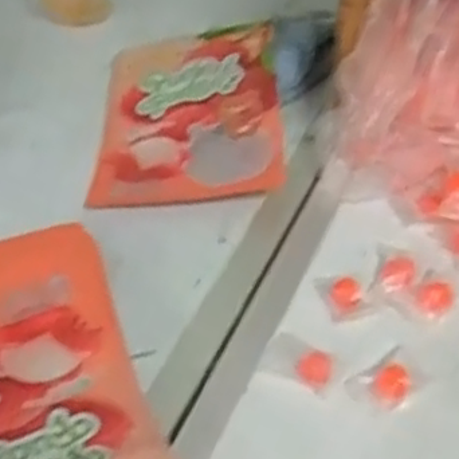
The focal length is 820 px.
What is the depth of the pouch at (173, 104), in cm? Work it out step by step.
Endpoints: (102, 131), (283, 130)
True size ≈ 15.7 cm
Size in pixels = √((283 - 102)² + (131 - 130)²) = 181 px
Depth = focal length × true size / size in pixels = 820 × 15.7 / 181 = 71.1 cm
